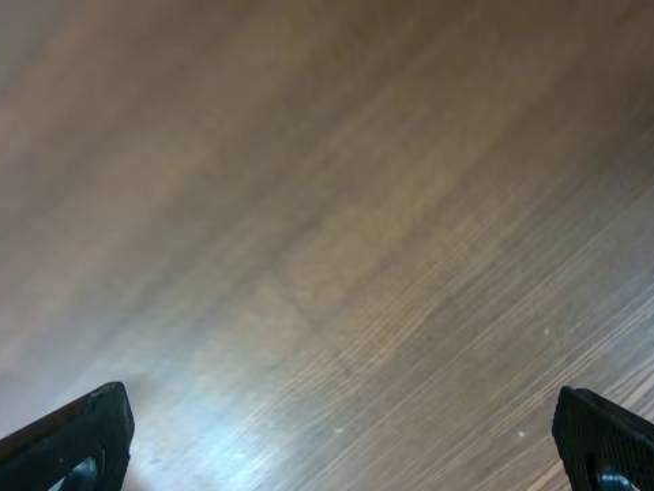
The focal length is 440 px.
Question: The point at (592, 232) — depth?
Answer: about 278 mm

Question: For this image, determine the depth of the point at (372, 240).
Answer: about 312 mm

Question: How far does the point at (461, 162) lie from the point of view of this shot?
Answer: about 303 mm

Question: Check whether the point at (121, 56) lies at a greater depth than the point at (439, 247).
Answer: yes

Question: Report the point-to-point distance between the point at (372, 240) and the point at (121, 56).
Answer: about 265 mm

